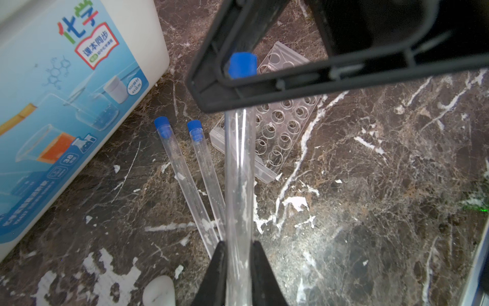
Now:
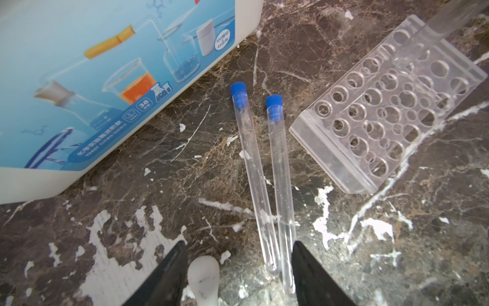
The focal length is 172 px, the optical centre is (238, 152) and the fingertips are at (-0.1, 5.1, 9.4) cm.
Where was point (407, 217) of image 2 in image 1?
[314, 187]
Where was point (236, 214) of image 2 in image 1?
[181, 230]
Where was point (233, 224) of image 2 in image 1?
[180, 240]
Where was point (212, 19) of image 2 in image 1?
[116, 75]
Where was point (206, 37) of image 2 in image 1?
[116, 89]
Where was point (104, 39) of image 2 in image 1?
[5, 121]
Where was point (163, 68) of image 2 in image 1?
[79, 124]
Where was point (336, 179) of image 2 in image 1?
[256, 175]
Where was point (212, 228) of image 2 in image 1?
[162, 250]
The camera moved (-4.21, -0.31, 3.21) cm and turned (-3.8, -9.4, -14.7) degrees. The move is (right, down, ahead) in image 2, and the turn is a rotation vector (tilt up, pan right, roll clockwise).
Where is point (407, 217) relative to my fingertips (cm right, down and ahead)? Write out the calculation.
Match in image 1: (314, 187)
Lens distortion: small
Without the rotation = (314, 187) rotated by (3.8, 9.4, 14.7) degrees = (338, 201)
Parallax in x = 338 - 407 = -69 px
Pixels from centre = 338 - 238 = 100 px
Depth = (focal length * move right - pixels from centre * move ahead) / parallax = (172 * (-4.21) - 100 * 3.21) / (-69) = (-724.12 - 321) / (-69) = -1045.12 / (-69) = 15.1 cm
Right of the camera ≈ 15.0 cm
Down from the camera ≈ 5.3 cm
Offset = (right, down, depth) - fingertips = (15.0, 5.3, 15.1) - (-0.1, 5.1, 9.4) = (15.1, 0.2, 5.7) cm
Would the fingertips close on that exact spot? no
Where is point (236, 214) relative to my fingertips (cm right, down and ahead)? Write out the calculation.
Match in image 1: (181, 230)
Lens distortion: small
Without the rotation = (181, 230) rotated by (3.8, 9.4, 14.7) degrees = (197, 201)
Parallax in x = 197 - 236 = -39 px
Pixels from centre = 197 - 238 = -41 px
Depth = (focal length * move right - pixels from centre * move ahead) / parallax = (172 * (-4.21) - (-41) * 3.21) / (-39) = (-724.12 - (-131.61)) / (-39) = -592.51 / (-39) = 15.2 cm
Right of the camera ≈ -0.2 cm
Down from the camera ≈ 5.1 cm
Offset = (right, down, depth) - fingertips = (-0.2, 5.1, 15.2) - (-0.1, 5.1, 9.4) = (-0.1, 0.0, 5.8) cm
Would the fingertips close on that exact spot? no
